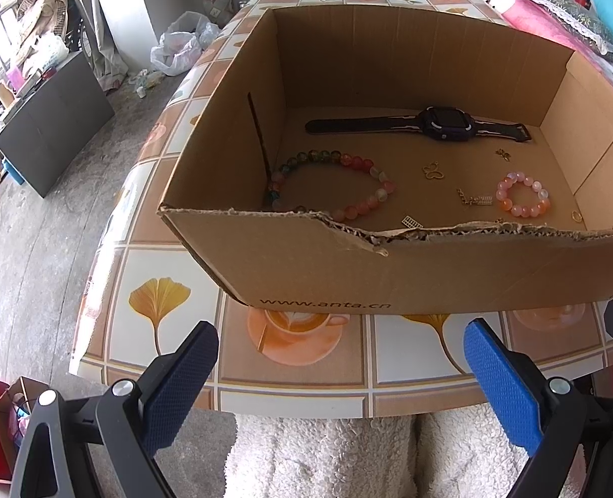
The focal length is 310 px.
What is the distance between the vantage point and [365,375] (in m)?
0.177

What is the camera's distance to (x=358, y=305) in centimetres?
17.3

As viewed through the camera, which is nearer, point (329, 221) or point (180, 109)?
point (329, 221)

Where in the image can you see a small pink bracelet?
[523, 195]

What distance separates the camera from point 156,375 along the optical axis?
78mm

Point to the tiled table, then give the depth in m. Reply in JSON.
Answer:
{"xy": [174, 291], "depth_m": 0.215}

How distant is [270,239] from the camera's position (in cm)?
11.3

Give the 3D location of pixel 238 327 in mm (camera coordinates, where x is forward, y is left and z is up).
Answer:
(199, 46, -52)

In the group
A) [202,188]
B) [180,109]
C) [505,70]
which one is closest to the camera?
[202,188]

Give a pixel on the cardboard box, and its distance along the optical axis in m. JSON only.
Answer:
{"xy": [440, 271], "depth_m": 0.122}

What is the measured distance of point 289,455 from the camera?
182 mm

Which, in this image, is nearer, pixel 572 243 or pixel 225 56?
pixel 572 243

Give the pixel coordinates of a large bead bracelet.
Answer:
(330,186)

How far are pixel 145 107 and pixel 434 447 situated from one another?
1.588 metres

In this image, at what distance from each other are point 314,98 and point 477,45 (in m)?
0.172

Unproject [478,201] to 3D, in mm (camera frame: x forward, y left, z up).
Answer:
(226, -142, 39)

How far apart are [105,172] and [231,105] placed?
1195 millimetres

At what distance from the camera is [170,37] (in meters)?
1.189

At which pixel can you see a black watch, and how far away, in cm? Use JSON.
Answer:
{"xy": [446, 123], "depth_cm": 25.3}

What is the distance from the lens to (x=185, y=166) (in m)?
0.120

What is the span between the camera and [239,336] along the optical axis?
19.6 cm

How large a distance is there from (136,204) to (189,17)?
1.659 meters
